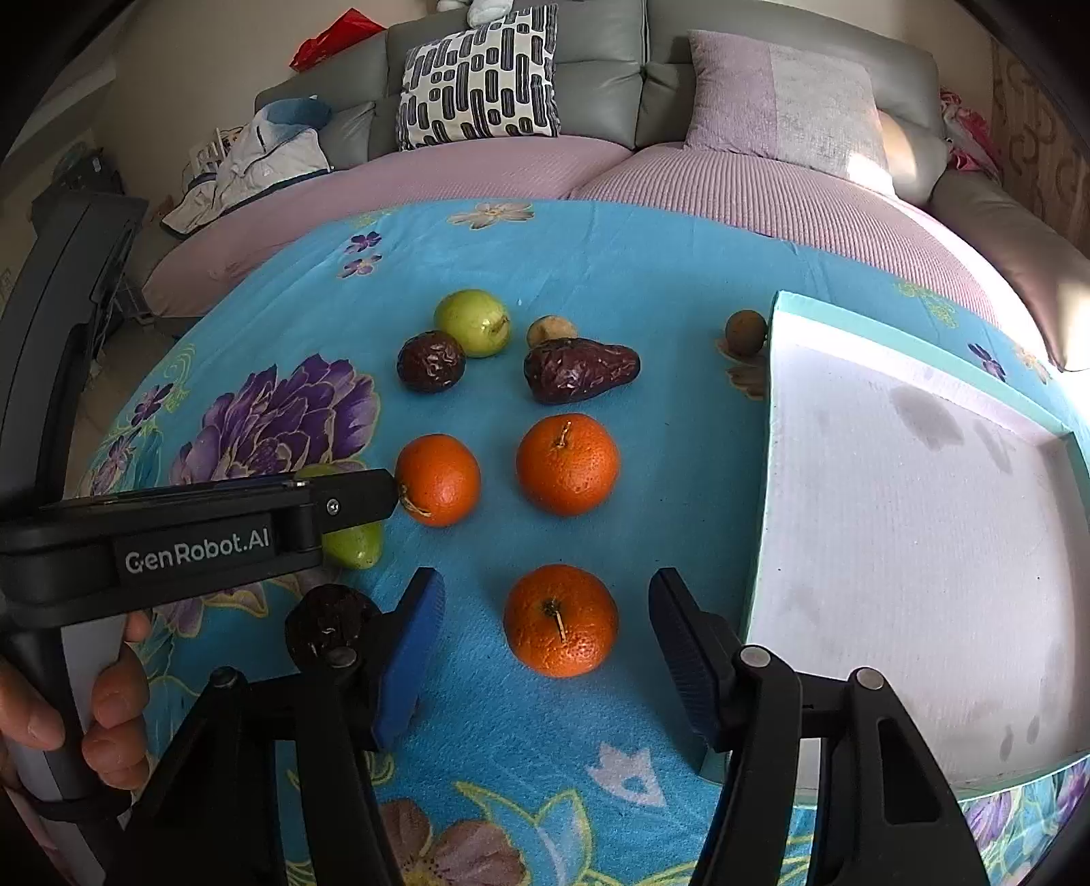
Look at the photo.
1. Looking from the green fruit at [471, 315] in the image, is the small orange at [558, 613] up or down?
A. down B. up
A
2. Hey, quick question: would the small orange at [558, 613] be too wide for the gripper if the fingers open to 2 inches?
A. No B. Yes
A
3. The small orange at [558, 613] is where the green fruit at [471, 315] needs to go. Does it have to move closer to the camera or farther from the camera?
A. closer B. farther
A
